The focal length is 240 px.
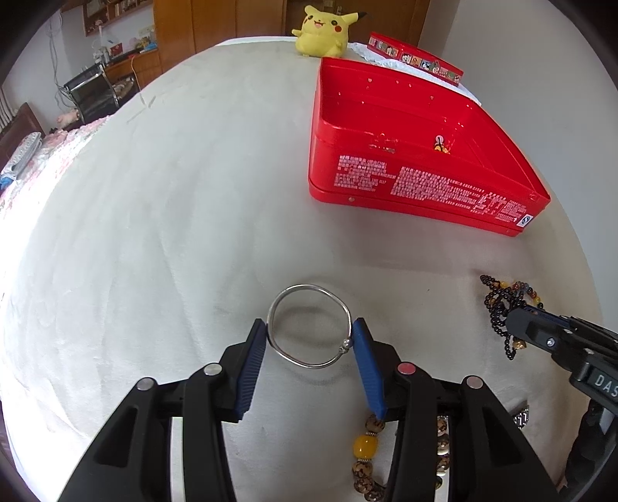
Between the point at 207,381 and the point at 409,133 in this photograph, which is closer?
the point at 207,381

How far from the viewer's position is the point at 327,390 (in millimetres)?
119

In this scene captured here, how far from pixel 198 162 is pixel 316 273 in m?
0.157

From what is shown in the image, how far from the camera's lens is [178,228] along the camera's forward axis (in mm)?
159

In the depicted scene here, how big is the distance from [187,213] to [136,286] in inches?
2.72

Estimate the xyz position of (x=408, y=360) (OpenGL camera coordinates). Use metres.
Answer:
(0.062, -0.061, -0.130)

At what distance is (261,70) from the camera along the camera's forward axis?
0.343 m

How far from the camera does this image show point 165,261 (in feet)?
0.478

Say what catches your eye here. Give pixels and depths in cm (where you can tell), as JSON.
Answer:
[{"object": "pale cloth", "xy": [154, 231], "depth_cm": 15.6}, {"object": "long red box", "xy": [415, 60]}, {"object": "yellow plush toy", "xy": [322, 28]}, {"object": "thin silver bangle", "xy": [309, 324]}]

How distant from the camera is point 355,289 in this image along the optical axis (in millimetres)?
150

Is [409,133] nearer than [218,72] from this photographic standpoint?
Yes

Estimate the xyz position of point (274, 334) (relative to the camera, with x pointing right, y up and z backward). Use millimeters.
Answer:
(-20, -41, -132)

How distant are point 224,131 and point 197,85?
0.705 ft

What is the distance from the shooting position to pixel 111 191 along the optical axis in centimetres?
17.4

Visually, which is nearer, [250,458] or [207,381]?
[207,381]

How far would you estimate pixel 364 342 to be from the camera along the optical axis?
0.320 feet

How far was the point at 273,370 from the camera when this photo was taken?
4.80 inches

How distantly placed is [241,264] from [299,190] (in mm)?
78
